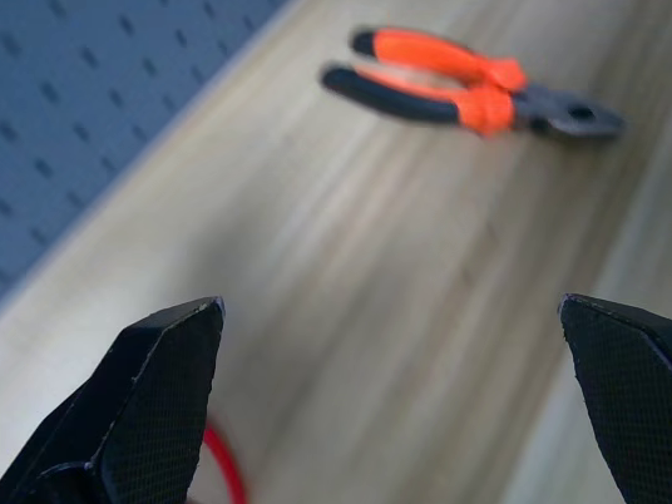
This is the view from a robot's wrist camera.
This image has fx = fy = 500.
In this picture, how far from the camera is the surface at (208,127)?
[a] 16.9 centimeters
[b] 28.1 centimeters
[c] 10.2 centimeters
[b]
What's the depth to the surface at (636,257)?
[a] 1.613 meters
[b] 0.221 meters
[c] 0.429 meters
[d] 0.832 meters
[b]
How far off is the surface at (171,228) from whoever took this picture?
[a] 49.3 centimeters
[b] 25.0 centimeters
[b]
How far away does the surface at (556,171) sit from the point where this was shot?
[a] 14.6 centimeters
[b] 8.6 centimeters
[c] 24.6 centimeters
[c]
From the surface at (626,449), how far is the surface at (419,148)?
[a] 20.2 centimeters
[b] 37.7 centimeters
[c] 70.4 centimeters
[a]
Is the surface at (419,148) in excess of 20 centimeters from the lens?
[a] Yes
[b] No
[a]
